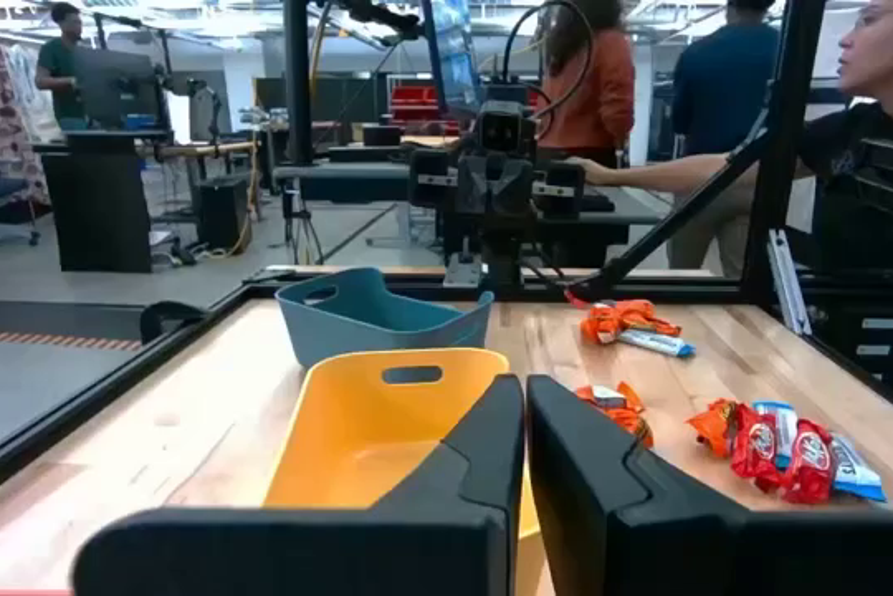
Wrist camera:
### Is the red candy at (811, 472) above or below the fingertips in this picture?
Below.

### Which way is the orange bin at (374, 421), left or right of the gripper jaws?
Left.

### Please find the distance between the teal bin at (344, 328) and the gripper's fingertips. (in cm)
39.4 cm.

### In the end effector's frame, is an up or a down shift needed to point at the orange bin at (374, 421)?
Down.

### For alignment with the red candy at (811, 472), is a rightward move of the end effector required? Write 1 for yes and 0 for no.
1

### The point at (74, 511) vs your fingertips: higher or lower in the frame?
Lower.

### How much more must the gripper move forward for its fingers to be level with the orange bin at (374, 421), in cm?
26.0 cm.

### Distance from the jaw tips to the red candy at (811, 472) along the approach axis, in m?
0.206 m.

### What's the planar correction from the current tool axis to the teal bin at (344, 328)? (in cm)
Left 12.9 cm, down 13.0 cm.

